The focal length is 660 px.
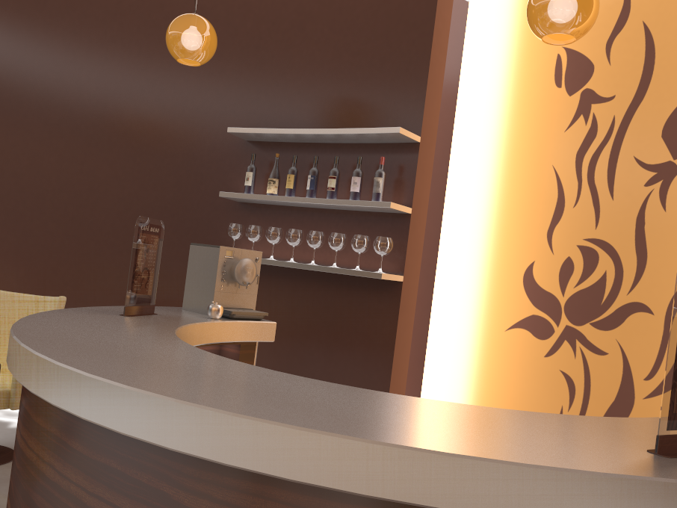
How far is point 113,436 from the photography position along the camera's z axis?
1440 mm

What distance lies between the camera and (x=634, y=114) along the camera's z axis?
3963mm

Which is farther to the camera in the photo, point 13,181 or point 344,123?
point 13,181

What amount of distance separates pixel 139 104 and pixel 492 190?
2.72 metres

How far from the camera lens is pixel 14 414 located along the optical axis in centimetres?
500

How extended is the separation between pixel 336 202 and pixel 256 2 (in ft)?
5.79

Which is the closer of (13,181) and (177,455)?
(177,455)

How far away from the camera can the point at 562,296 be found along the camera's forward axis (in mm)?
4160

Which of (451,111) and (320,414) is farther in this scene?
(451,111)

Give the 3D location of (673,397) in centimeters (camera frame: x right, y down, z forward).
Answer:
(69, 29, 136)

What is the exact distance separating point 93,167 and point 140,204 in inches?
19.5

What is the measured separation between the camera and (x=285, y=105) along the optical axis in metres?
4.67

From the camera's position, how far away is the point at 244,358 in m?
3.23

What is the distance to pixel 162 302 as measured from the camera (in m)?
4.92

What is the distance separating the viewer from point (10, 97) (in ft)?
17.2

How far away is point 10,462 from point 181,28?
2766 mm

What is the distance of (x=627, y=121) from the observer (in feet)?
13.1

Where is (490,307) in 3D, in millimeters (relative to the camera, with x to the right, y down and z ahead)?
(1037, 364, 4525)

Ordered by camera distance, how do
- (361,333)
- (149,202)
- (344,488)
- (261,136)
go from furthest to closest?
1. (149,202)
2. (261,136)
3. (361,333)
4. (344,488)

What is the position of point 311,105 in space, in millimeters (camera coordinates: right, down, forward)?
(-188, -1022, 4579)

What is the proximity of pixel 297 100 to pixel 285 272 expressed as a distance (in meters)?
1.20

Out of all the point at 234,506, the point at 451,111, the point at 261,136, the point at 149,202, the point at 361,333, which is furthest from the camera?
the point at 451,111

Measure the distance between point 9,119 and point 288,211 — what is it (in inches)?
97.5
